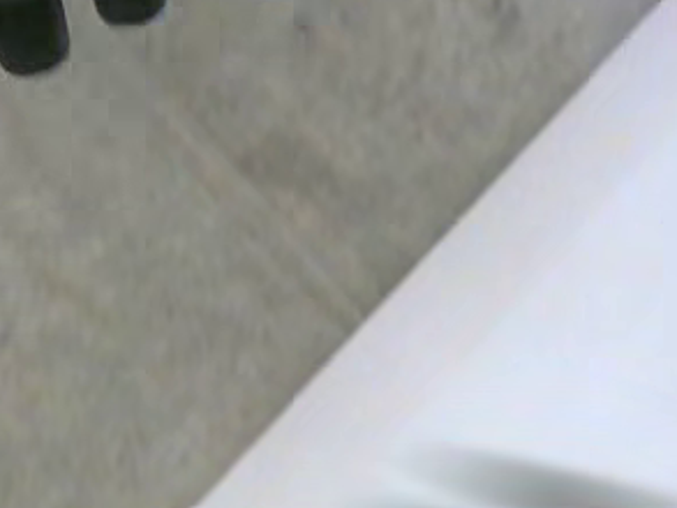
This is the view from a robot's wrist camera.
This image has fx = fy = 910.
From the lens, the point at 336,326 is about 55 centimeters away.
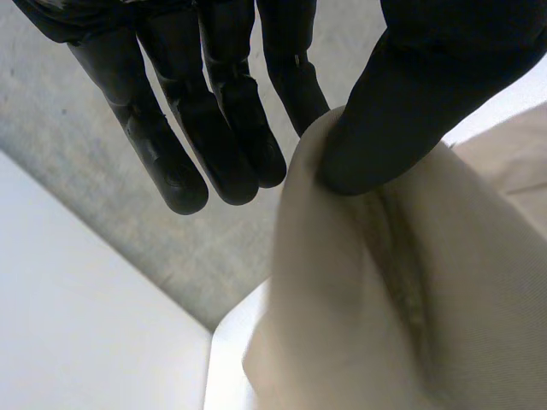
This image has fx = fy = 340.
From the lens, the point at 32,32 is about 53 centimeters away.
